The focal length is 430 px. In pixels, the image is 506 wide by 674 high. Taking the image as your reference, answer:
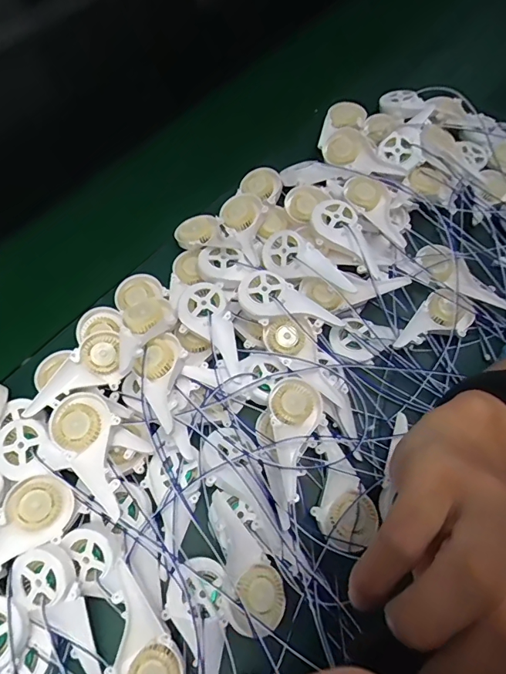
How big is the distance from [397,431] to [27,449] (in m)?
0.29

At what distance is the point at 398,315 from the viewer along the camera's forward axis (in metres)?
0.41

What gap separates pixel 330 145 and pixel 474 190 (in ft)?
0.51

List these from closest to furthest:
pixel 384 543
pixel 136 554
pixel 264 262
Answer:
pixel 384 543
pixel 136 554
pixel 264 262

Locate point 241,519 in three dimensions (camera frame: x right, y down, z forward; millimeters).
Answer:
(-8, 135, 318)

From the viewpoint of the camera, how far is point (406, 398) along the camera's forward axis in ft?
1.22

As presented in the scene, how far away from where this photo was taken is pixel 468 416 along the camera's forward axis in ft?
0.74

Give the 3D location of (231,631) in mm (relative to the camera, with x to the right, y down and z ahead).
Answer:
(-15, 198, 290)

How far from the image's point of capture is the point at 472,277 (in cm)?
40.5

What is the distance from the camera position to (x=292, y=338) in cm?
37.1

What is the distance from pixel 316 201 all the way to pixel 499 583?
1.194ft

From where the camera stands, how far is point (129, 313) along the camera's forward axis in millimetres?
362

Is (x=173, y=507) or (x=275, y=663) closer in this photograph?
(x=275, y=663)

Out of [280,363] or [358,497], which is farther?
[280,363]

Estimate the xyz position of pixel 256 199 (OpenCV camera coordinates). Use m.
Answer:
(0.003, -0.138, 0.432)

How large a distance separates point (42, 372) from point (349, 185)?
326mm

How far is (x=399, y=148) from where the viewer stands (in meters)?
0.44

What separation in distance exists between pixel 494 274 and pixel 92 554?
1.370 feet

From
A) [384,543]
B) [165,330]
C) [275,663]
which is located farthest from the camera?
[165,330]

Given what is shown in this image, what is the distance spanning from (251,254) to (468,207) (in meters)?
0.22

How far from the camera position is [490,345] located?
39.5 cm

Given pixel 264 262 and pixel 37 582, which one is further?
pixel 264 262

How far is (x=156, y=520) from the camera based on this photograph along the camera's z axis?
0.32 metres
